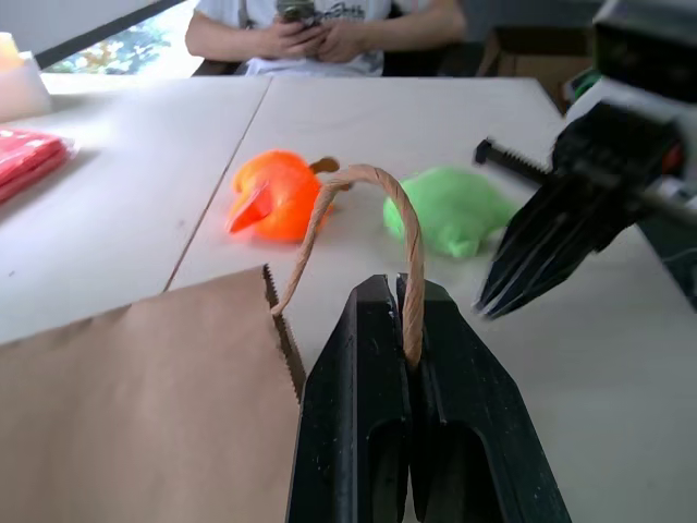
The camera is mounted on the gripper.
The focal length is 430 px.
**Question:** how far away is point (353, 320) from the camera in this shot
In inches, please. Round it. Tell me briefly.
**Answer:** 3 inches or so.

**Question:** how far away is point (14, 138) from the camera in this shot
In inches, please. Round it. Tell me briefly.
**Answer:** 18 inches or so.

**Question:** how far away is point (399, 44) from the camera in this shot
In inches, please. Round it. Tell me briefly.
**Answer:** 38 inches or so.

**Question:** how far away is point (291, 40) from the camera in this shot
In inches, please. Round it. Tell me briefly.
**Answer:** 36 inches or so.

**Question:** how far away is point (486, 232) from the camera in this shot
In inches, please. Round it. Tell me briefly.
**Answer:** 13 inches or so.

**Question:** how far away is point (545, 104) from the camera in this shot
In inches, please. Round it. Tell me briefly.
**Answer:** 23 inches or so.

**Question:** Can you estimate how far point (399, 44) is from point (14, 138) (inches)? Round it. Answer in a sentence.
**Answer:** The distance is about 30 inches.

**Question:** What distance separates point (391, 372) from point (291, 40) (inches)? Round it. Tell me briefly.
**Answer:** Close to 39 inches.

